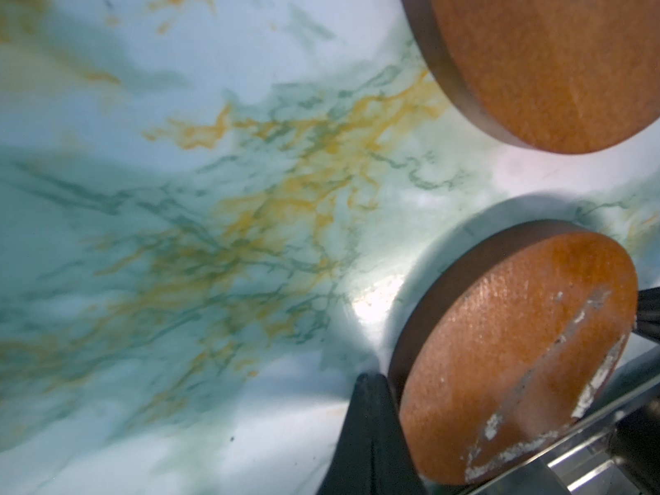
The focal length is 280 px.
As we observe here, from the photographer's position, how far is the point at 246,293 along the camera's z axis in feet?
0.251

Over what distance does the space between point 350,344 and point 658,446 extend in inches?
7.89

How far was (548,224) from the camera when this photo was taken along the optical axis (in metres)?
0.081

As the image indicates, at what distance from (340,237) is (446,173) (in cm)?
3.4

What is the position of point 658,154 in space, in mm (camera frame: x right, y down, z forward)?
(122, -32, 85)

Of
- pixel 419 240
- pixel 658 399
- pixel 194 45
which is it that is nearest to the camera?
pixel 194 45

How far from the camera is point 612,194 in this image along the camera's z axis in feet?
0.286

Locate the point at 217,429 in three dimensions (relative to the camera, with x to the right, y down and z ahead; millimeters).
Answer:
(-32, 50, 92)

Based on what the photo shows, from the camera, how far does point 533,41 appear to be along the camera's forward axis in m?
0.053

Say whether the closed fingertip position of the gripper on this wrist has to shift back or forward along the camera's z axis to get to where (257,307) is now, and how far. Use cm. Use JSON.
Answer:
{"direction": "back", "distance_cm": 1.8}

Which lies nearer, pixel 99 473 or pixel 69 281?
pixel 69 281

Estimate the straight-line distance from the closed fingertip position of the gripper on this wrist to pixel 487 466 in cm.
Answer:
6.8

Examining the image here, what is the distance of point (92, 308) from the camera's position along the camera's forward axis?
0.071 meters

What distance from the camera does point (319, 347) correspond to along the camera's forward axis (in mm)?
88

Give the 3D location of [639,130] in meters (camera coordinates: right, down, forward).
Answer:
(0.089, -0.031, 0.066)

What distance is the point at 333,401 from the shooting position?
9.7cm

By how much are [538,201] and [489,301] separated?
36mm

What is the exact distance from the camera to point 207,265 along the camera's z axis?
7.2 cm

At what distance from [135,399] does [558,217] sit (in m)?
0.137

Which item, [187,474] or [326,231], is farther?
[187,474]

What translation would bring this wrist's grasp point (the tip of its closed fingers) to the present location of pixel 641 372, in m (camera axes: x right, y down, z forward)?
(0.164, 0.023, 0.042)

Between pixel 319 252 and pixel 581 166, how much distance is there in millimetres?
90

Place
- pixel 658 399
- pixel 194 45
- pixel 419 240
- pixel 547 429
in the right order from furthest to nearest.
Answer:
pixel 658 399
pixel 547 429
pixel 419 240
pixel 194 45

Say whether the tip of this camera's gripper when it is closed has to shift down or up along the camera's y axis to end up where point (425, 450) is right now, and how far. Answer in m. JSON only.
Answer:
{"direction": "down", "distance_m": 0.022}

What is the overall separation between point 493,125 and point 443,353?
63 millimetres

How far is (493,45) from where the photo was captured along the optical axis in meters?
0.052

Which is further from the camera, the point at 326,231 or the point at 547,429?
the point at 547,429
